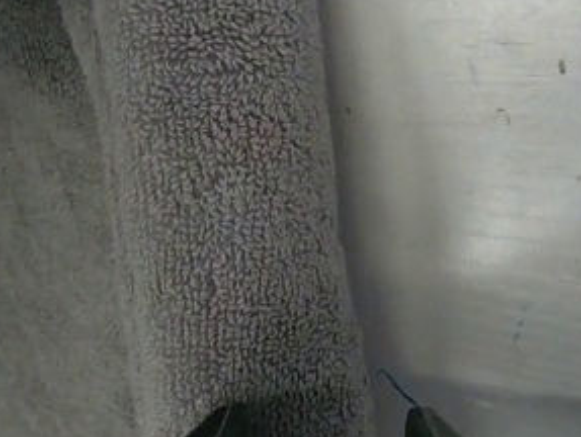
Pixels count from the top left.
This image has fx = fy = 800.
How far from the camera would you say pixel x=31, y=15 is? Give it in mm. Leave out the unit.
193

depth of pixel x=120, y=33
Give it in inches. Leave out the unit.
6.2

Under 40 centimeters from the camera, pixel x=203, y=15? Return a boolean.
true

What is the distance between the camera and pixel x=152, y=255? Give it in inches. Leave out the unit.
6.1

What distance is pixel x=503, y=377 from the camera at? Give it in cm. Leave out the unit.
16.0

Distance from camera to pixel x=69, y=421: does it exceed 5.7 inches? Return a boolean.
true

